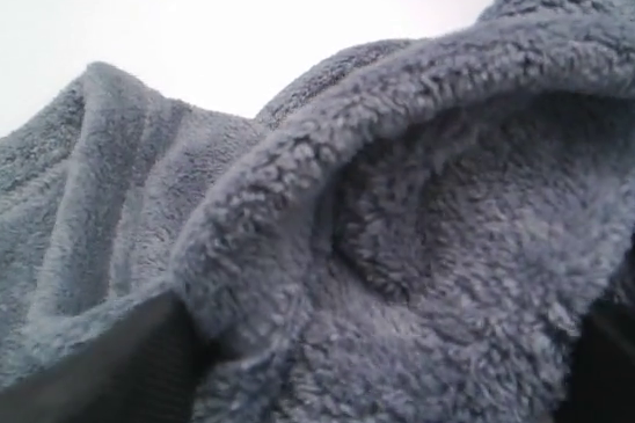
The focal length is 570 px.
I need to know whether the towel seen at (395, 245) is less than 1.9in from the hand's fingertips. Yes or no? Yes
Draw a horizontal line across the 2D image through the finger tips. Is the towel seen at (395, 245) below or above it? Above
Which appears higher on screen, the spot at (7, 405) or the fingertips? The fingertips
